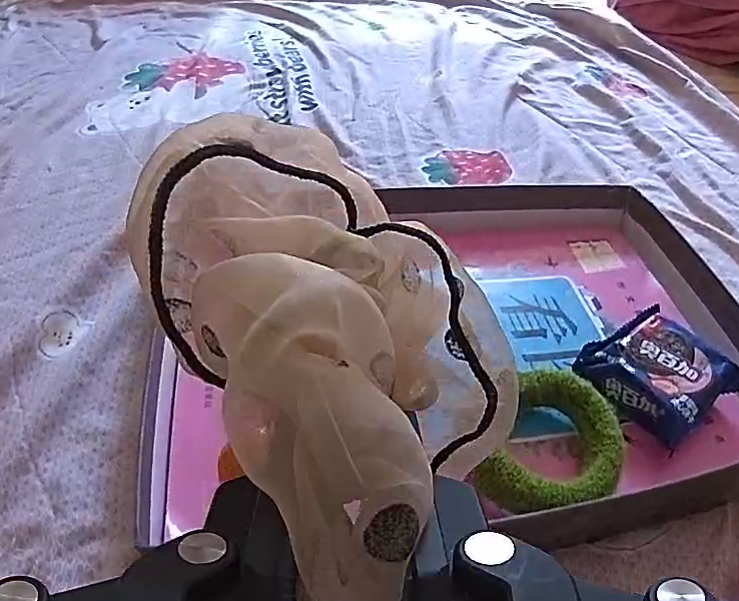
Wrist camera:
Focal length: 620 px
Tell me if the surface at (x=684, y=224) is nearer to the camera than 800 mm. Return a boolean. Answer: True
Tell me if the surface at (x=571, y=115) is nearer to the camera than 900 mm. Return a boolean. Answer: True
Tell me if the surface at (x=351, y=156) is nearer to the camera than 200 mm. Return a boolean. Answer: False
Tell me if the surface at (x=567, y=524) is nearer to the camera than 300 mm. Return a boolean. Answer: True
